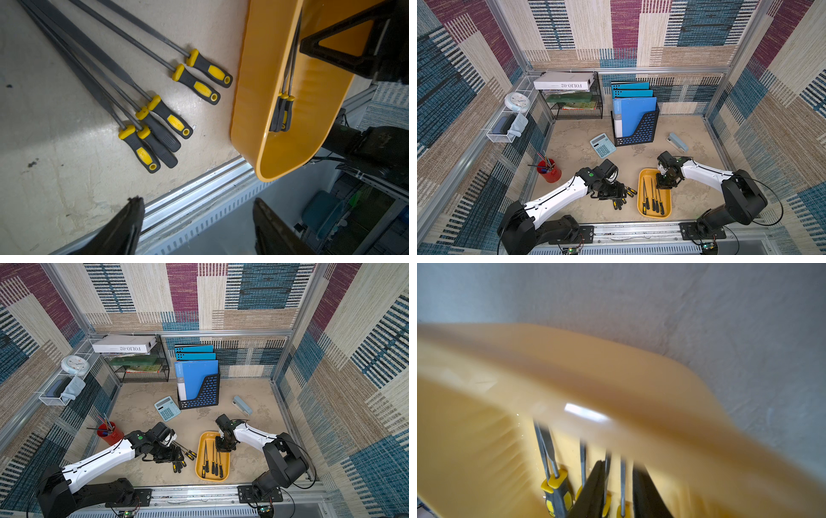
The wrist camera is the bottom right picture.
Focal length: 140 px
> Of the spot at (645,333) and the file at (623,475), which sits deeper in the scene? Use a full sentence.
When the spot at (645,333) and the file at (623,475) are compared by camera distance, the farther is the file at (623,475).
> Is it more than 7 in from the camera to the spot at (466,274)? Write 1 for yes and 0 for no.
0
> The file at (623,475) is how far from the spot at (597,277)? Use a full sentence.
Going straight from the spot at (597,277) to the file at (623,475) covers 4.9 in.
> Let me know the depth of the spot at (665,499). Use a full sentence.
The camera sees the spot at (665,499) at a depth of 4.6 in.
